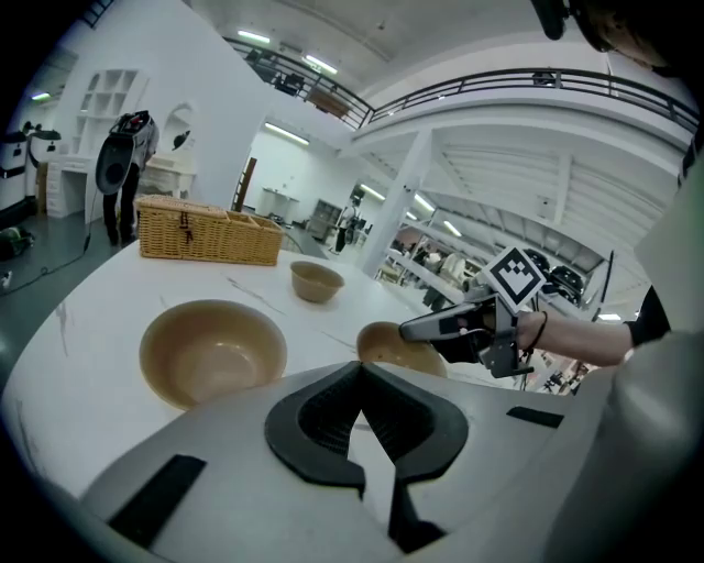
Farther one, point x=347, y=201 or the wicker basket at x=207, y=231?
point x=347, y=201

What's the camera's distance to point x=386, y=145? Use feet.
8.6 ft

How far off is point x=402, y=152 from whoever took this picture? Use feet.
9.1 ft

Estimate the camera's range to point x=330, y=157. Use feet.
13.9 ft

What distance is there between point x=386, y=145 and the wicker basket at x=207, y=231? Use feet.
11.6 ft

